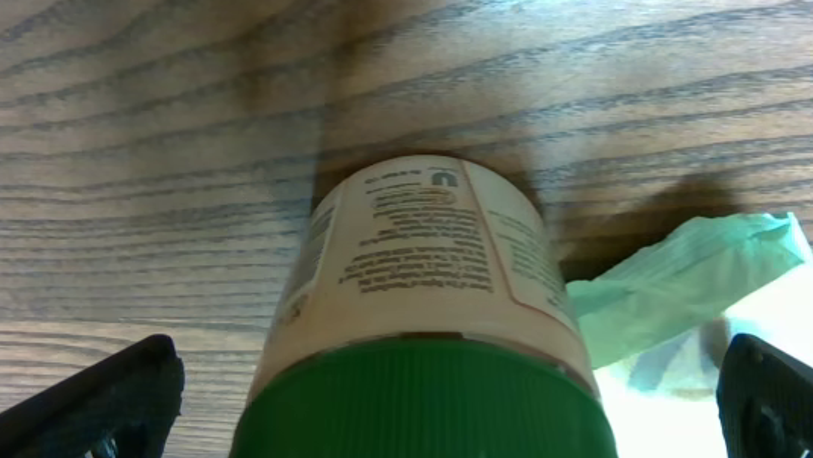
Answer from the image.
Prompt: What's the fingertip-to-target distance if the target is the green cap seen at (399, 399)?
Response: Approx. 32 millimeters.

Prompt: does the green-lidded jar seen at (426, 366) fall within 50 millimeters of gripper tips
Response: Yes.

